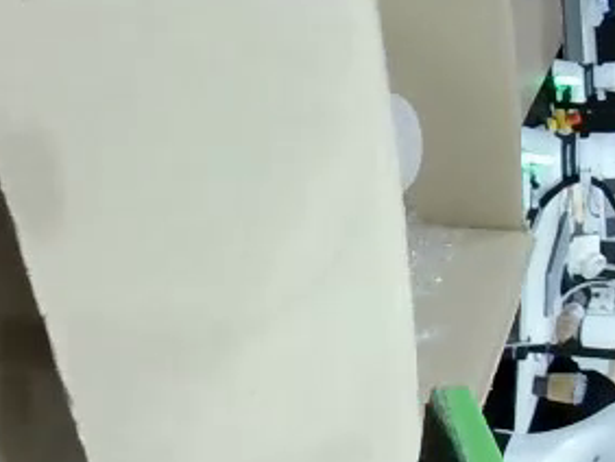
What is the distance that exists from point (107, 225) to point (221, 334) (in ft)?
0.17

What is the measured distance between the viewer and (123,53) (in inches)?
7.25

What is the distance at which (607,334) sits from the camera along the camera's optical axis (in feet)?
14.86

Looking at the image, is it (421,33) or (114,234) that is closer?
(114,234)

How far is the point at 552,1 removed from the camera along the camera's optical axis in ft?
7.92

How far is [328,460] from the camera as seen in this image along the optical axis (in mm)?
269

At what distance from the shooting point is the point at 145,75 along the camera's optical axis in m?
0.19

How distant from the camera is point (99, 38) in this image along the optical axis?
179 mm

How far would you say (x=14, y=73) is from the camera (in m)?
0.17

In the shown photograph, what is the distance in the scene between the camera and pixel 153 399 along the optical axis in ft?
0.70

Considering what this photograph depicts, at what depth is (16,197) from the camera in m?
0.17

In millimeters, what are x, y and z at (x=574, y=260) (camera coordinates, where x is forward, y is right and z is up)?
(2874, 1010, -116)

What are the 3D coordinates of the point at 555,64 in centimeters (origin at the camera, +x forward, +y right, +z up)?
(262.2, 87.1, 56.1)

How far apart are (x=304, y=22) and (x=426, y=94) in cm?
30.5

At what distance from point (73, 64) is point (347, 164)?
95 millimetres

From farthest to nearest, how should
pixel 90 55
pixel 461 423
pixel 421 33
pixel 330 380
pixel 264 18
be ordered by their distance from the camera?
pixel 421 33
pixel 330 380
pixel 264 18
pixel 90 55
pixel 461 423

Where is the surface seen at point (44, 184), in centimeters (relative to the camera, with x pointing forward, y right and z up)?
(17.8, -6.2, 1.1)

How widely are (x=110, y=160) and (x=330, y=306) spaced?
9.3 centimetres

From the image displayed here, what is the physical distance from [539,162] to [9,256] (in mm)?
1867

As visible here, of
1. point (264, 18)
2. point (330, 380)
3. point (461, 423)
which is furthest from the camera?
point (330, 380)

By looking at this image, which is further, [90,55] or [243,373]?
[243,373]

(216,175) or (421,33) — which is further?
(421,33)

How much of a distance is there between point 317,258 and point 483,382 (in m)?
0.18
